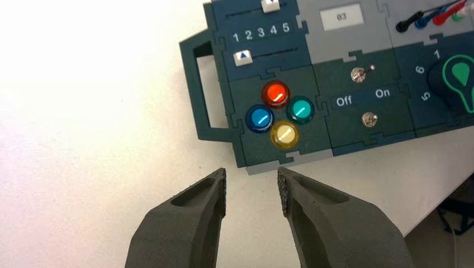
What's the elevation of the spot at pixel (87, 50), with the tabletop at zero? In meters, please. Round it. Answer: 0.00 m
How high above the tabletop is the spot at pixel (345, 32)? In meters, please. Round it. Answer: 0.09 m
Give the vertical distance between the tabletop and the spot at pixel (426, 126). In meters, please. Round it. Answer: 0.09 m
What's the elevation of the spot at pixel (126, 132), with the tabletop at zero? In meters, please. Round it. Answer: 0.00 m
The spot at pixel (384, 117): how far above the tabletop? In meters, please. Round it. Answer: 0.09 m
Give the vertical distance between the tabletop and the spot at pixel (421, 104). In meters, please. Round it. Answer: 0.09 m
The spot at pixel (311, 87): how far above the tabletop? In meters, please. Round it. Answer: 0.09 m
